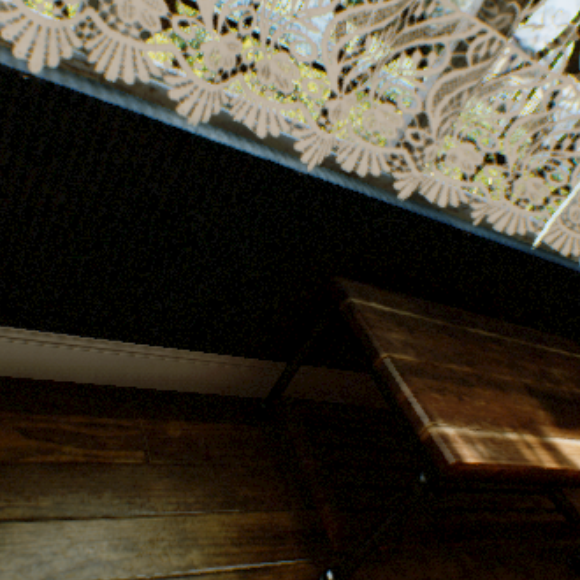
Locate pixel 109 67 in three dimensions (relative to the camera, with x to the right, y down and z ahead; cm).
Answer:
(-38, -46, 120)

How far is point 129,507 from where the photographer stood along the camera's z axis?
4.28 feet

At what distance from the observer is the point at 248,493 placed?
1.52 metres

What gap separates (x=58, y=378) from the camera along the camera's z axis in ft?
4.97

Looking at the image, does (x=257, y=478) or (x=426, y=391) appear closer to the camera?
(x=426, y=391)

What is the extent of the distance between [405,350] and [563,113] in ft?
76.7

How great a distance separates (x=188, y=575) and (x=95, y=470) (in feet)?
1.12

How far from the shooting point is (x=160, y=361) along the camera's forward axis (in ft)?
5.30

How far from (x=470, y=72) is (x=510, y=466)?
3.29ft

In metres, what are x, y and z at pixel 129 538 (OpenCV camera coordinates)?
(-0.37, 0.57, 1.24)

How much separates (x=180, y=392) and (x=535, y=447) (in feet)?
3.29

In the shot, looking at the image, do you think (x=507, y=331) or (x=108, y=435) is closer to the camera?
(x=108, y=435)

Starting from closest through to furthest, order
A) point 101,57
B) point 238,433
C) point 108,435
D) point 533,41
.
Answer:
1. point 101,57
2. point 108,435
3. point 238,433
4. point 533,41

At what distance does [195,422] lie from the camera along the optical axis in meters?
1.65

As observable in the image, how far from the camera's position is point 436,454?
1.14 meters

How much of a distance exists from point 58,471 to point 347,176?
1.07 meters

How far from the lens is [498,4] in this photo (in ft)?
4.82

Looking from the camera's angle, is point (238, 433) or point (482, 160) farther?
point (482, 160)

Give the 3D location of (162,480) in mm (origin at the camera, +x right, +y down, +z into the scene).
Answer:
(-333, 500, 1415)

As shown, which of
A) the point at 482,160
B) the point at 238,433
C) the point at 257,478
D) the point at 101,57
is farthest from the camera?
the point at 482,160

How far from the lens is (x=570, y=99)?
197 ft

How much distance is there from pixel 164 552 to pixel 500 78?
1.77 meters

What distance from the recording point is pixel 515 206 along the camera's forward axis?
7.76 ft
